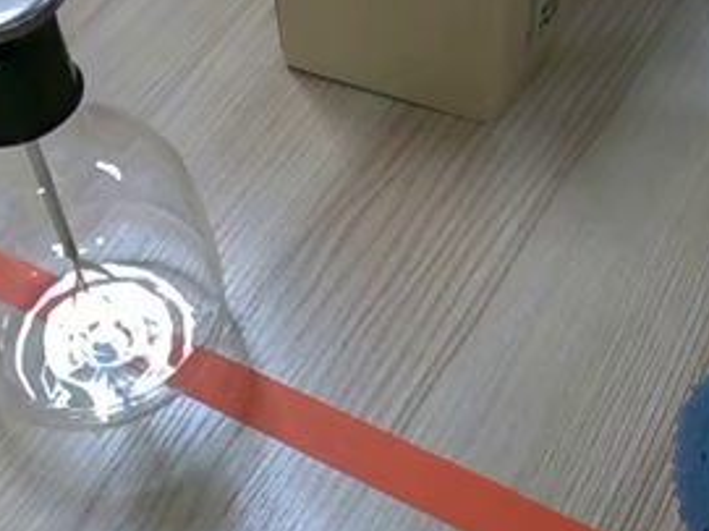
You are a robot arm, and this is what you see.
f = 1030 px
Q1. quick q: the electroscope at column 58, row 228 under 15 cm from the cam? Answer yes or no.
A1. no

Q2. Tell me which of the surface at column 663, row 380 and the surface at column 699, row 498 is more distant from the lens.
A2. the surface at column 663, row 380

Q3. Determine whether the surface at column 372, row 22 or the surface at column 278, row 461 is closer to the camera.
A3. the surface at column 278, row 461

